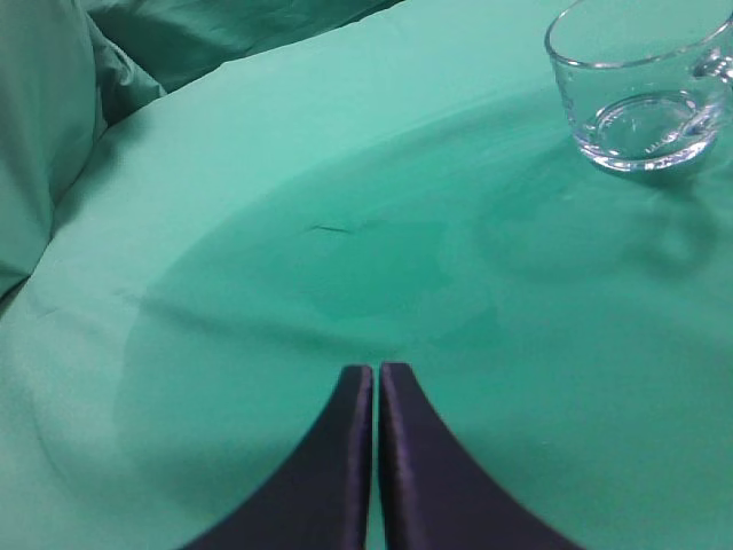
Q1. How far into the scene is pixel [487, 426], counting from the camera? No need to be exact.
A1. It's about 0.23 meters away.

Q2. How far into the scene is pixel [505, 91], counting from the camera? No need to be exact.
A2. It's about 0.41 meters away.

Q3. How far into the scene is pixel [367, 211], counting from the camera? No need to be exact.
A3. It's about 0.37 meters away.

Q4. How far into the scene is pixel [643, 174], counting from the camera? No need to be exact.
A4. It's about 0.30 meters away.

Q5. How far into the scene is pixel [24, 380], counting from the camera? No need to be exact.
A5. It's about 0.37 meters away.

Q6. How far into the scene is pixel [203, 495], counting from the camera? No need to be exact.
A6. It's about 0.26 meters away.

